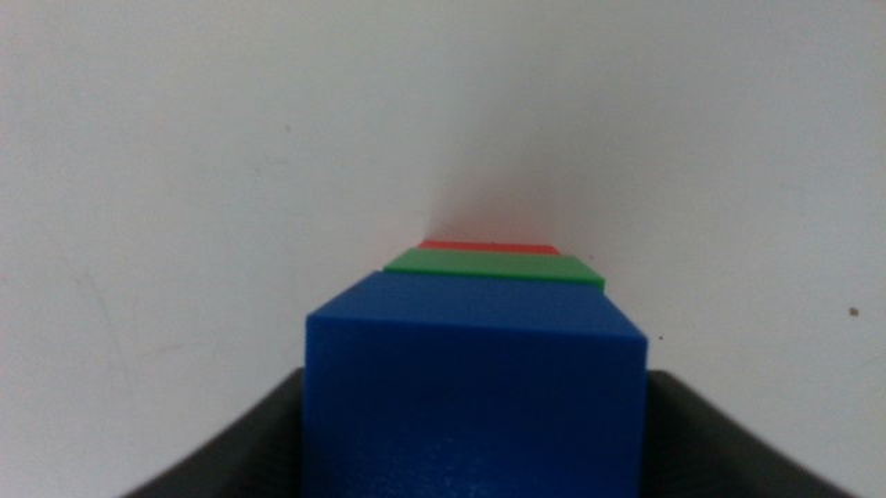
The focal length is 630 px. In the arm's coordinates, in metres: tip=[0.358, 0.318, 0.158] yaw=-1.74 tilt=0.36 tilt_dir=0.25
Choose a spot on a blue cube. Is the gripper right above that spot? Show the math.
Blue cube: at (478, 403)
Spot straight below the gripper: (478, 414)
Gap right in the picture ≈ 0.003 m
Gap up in the picture ≈ 0.009 m
Picture right, in the arm's axes = (cos(yaw), sin(yaw)) = (cos(-1.74), sin(-1.74)) = (-0.168, -0.986)
Picture up, in the arm's axes = (-sin(yaw), cos(yaw)) = (0.986, -0.168)
Move = gap right × picture right + gap up × picture up = 0.003 × (-0.168, -0.986) + 0.009 × (0.986, -0.168) = (0.008, -0.004) m
New position = tip + move = (0.358, 0.318) + (0.008, -0.004) = (0.366, 0.314) m
Length of the move = √(0.008² + (-0.004)²) = 0.009 m
Lined up (within 0.02 m)? 0.009 < 0.02, so yes
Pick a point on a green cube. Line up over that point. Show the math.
Green cube: at (494, 267)
Spot straight below the gripper: (478, 414)
Gap right in the picture ≈ 0.000 m
Gap up in the picture ≈ 0.024 m
Picture right, in the arm's axes = (cos(yaw), sin(yaw)) = (cos(-1.74), sin(-1.74)) = (-0.168, -0.986)
Picture up, in the arm's axes = (-sin(yaw), cos(yaw)) = (0.986, -0.168)
Move = gap right × picture right + gap up × picture up = 0.000 × (-0.168, -0.986) + 0.024 × (0.986, -0.168) = (0.024, -0.004) m
New position = tip + move = (0.358, 0.318) + (0.024, -0.004) = (0.382, 0.314) m
Length of the move = √(0.024² + (-0.004)²) = 0.024 m
Lined up before moving (within 0.02 m)? 0.024 ≥ 0.02, so no
